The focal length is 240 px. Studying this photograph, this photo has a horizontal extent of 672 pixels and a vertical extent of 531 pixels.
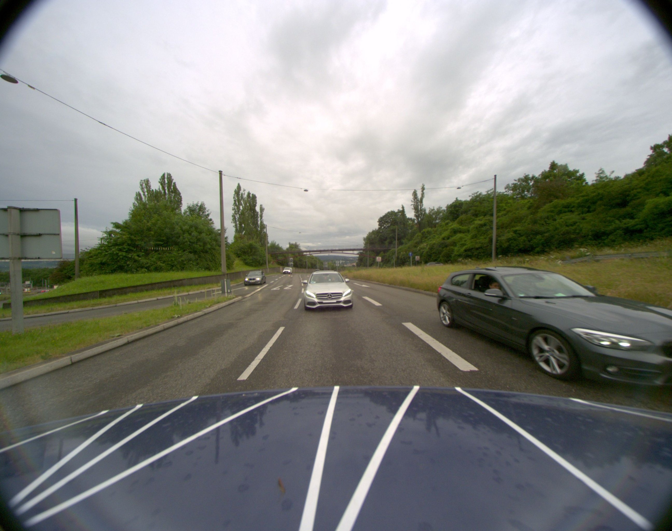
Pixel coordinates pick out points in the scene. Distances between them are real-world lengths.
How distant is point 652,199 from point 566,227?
5488 millimetres

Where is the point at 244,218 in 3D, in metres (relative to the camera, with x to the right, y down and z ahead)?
(-26.80, -14.12, 67.85)

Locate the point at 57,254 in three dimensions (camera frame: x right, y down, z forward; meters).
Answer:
(-8.52, -0.42, 7.18)

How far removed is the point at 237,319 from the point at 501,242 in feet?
103

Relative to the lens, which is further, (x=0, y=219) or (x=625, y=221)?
(x=625, y=221)

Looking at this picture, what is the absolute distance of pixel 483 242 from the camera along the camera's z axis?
33.5 meters

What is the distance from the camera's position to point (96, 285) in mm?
18124

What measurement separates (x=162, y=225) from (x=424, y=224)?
6284 centimetres

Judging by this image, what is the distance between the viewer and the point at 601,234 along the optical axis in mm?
20049

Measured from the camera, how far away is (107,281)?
61.5 feet

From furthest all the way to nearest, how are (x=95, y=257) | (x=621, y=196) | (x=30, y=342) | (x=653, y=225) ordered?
1. (x=95, y=257)
2. (x=621, y=196)
3. (x=653, y=225)
4. (x=30, y=342)

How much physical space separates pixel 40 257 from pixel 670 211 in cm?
3327

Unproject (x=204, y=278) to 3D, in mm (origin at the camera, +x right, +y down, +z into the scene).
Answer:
(-12047, 966, 21409)

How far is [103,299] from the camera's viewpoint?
16.2 metres

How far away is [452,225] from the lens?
52.8 metres

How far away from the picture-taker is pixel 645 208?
17192 millimetres

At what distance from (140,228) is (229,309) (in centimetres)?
2245

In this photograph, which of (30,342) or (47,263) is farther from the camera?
(47,263)

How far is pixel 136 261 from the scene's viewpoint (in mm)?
24165

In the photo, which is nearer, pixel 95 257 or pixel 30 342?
pixel 30 342

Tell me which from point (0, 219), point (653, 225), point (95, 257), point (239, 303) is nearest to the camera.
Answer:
point (0, 219)

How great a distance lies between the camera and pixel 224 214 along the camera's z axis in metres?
25.6

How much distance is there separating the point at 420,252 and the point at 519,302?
49.4 m
